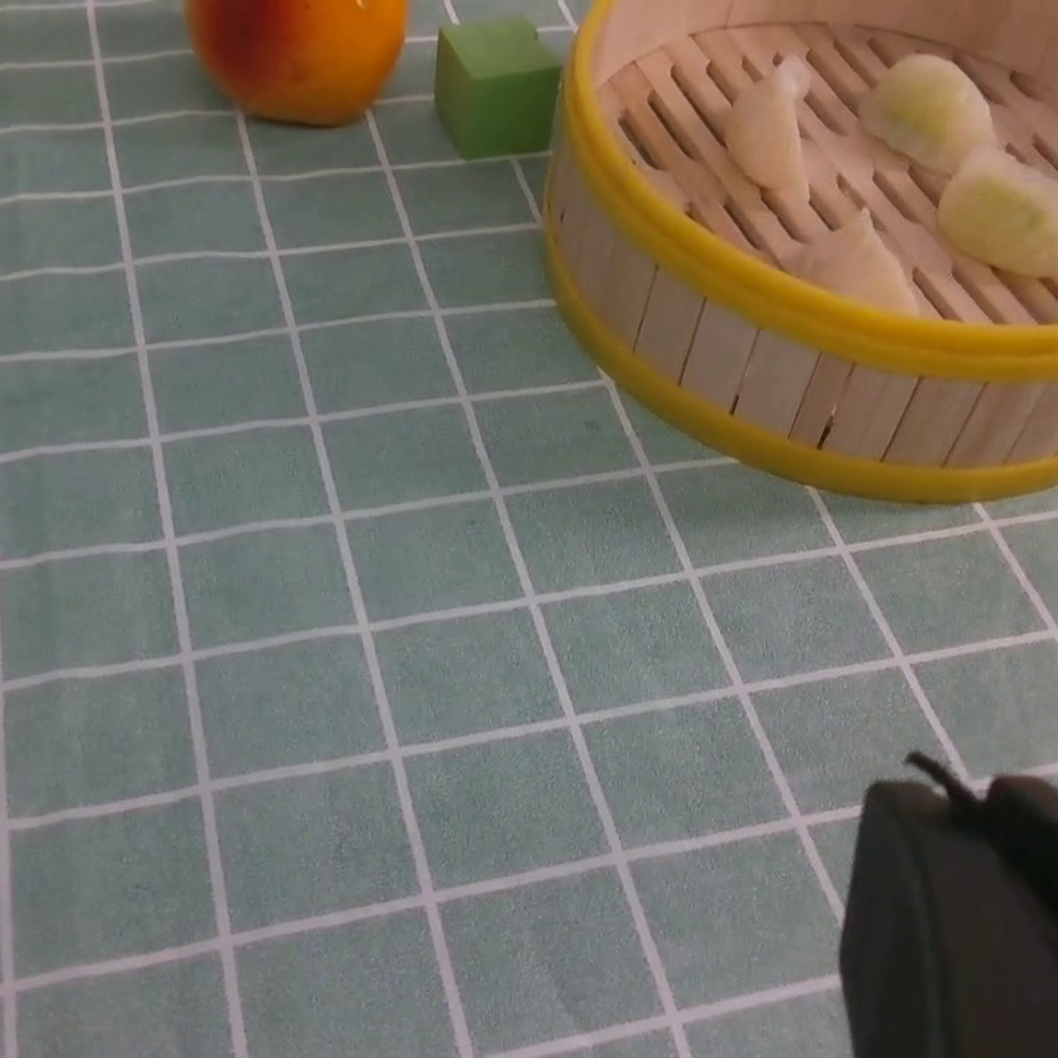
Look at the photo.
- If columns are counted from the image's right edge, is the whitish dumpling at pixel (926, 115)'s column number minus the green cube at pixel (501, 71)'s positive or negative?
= negative
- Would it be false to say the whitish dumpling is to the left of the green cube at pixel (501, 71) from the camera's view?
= yes
